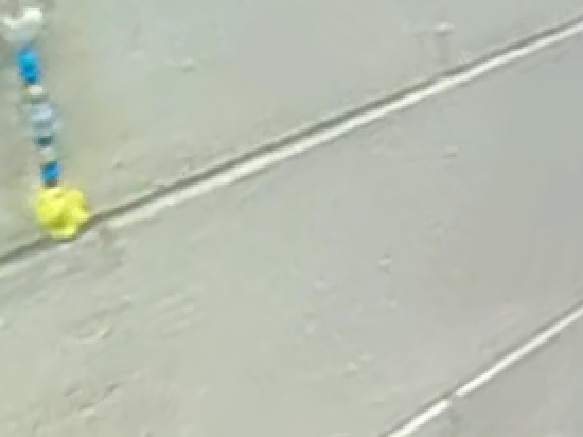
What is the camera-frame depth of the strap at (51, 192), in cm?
47.3
